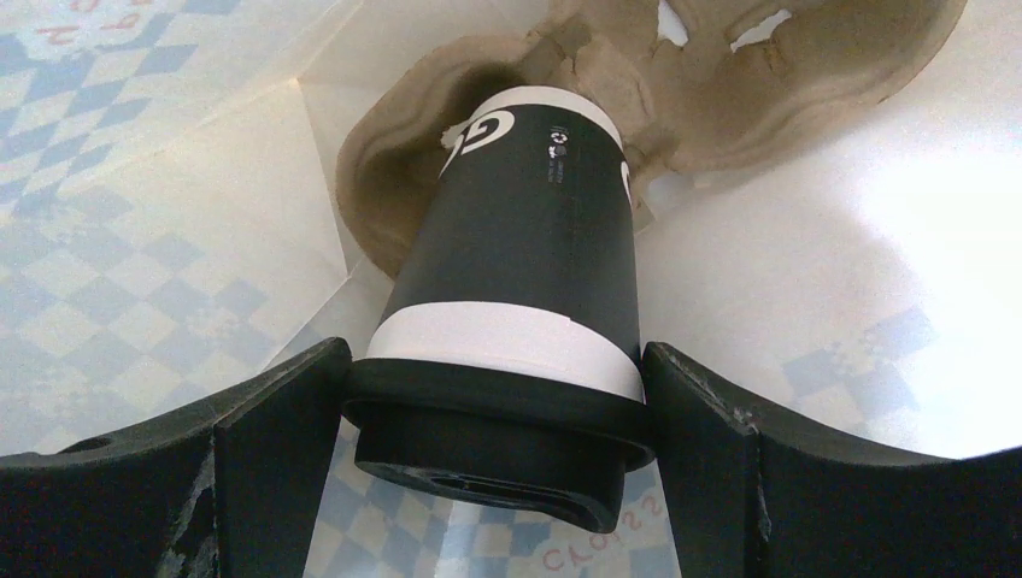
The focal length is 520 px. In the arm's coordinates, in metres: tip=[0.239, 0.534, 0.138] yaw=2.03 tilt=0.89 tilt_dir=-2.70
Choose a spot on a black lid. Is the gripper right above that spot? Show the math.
Black lid: pixel (500, 452)
Spot straight below the gripper: (500, 352)
Offset right in the picture ≈ 0.001 m
Offset up in the picture ≈ -0.017 m
Picture right, in the arm's axes = (cos(yaw), sin(yaw)) = (cos(2.03), sin(2.03)) = (-0.443, 0.896)
Picture up, in the arm's axes = (-sin(yaw), cos(yaw)) = (-0.896, -0.443)
Move = offset right · picture right + offset up · picture up = 0.001 · (-0.443, 0.896) + (-0.017) · (-0.896, -0.443) = (0.015, 0.008) m
Goal = tip + move = (0.239, 0.534) + (0.015, 0.008) = (0.254, 0.542) m
Length of the move = √(0.015² + 0.008²) = 0.017 m
Lined up (within 0.02 m)? 0.017 < 0.02, so yes
